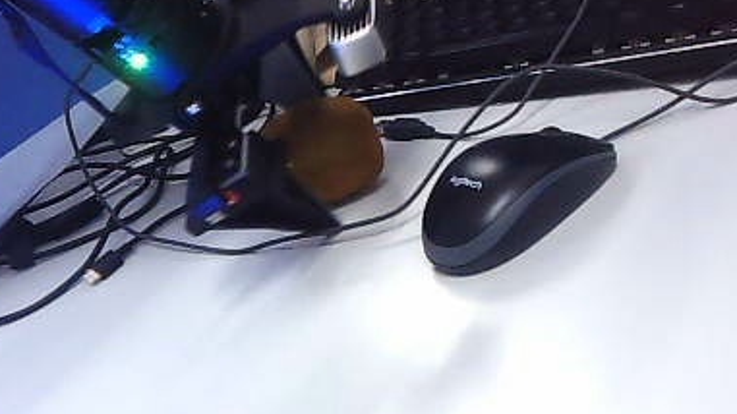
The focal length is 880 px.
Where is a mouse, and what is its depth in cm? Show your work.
Position in the image: (509, 190)
Edges: (425, 251), (584, 137)
Size in the image = sqrt((584 - 425)^2 + (251 - 137)^2) = 196 px
True size ≈ 9.6 cm
Distance from the camera = focal length * true size / size in the image = 880 * 9.6 / 196 = 43.1 cm
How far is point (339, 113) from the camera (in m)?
0.471
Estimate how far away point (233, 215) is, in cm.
44.4
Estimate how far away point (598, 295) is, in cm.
36.3
